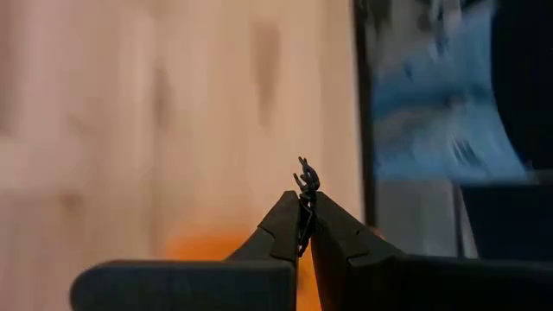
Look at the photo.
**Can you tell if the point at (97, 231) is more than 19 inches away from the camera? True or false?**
false

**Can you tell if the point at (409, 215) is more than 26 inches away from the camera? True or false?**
true

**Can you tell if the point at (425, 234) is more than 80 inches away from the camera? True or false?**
false

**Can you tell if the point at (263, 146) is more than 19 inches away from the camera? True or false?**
false

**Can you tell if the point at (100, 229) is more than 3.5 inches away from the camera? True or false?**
true

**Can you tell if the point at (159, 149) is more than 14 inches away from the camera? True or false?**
false

